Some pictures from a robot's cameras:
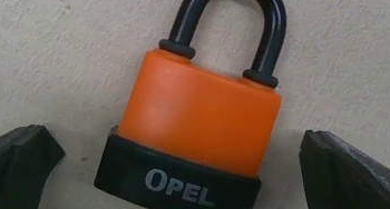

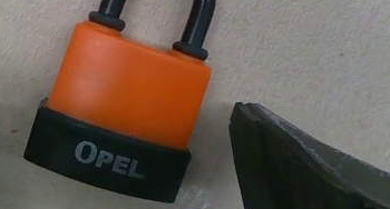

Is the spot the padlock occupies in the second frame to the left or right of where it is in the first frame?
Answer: left
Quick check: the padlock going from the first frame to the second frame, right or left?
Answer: left
